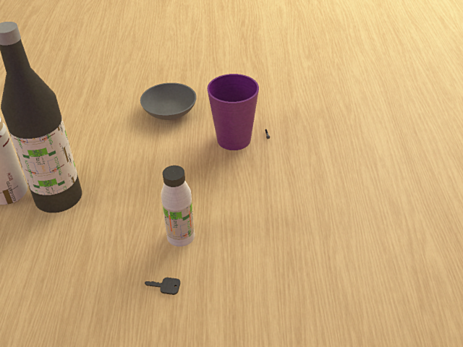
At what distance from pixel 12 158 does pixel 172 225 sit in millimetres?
275

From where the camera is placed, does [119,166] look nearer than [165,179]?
No

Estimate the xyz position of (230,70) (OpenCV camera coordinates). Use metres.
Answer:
(-0.002, -0.216, 1.188)

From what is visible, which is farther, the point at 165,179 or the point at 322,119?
the point at 322,119

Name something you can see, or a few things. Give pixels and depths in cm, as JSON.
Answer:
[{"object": "key", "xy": [166, 285], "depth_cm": 78.1}, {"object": "bowl", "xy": [168, 100], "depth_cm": 110.3}]

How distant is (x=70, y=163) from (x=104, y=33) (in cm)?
54.8

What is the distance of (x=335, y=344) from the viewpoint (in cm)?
71.5

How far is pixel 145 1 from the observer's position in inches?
56.41

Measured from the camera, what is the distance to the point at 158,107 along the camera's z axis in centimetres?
108.9

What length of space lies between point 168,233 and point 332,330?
0.876 ft

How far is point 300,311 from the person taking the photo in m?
0.75

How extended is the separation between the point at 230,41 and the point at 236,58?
0.07 metres

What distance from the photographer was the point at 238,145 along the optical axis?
0.99 metres

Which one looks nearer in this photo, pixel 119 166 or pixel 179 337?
pixel 179 337

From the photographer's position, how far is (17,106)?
0.76 meters

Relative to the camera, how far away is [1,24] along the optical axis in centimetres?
72.1

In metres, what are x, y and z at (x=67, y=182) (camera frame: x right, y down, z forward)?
(-0.251, 0.014, 0.869)

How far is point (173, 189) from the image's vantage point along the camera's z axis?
2.516 ft
